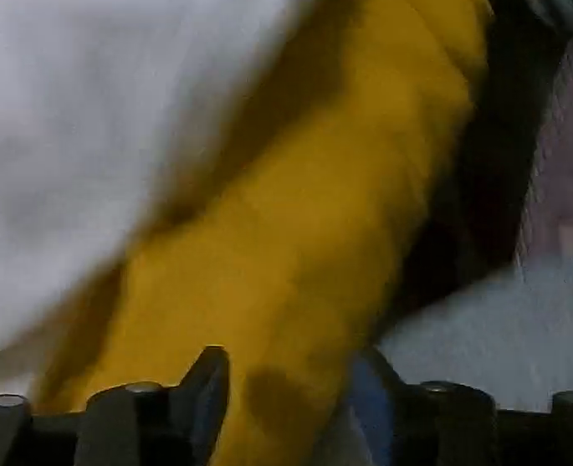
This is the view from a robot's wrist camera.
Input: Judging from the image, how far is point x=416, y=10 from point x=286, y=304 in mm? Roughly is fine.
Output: 158
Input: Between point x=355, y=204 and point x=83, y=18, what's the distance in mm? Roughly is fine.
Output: 126
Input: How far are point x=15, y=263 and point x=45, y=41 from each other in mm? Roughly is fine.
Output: 81
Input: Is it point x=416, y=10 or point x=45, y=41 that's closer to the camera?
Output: point x=45, y=41
